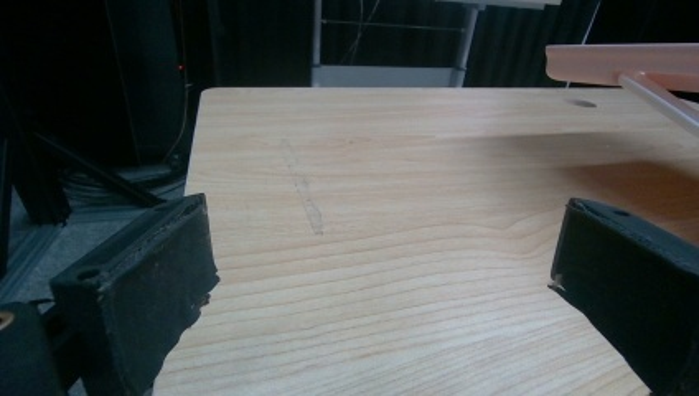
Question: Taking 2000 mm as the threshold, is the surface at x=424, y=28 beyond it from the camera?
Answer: nope

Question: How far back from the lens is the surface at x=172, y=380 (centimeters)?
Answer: 14.5

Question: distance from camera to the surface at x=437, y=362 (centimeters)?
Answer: 16.3

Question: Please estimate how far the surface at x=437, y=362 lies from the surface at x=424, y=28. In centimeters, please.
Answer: 140.7

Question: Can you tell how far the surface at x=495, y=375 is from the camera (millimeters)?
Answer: 160

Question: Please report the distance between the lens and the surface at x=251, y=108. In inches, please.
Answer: 16.7

